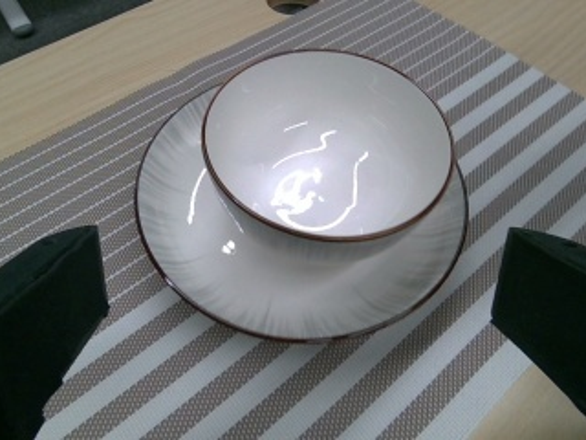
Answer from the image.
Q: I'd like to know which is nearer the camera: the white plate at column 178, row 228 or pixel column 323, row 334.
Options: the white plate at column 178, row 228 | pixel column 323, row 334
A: pixel column 323, row 334
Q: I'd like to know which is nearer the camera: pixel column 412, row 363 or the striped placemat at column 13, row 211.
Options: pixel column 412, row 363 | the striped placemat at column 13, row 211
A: pixel column 412, row 363
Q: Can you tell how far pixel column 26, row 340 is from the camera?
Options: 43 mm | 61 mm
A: 61 mm
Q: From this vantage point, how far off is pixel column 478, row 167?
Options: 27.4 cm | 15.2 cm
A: 27.4 cm
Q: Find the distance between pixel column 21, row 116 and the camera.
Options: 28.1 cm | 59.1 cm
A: 28.1 cm
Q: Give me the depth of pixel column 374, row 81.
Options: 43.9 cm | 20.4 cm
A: 20.4 cm
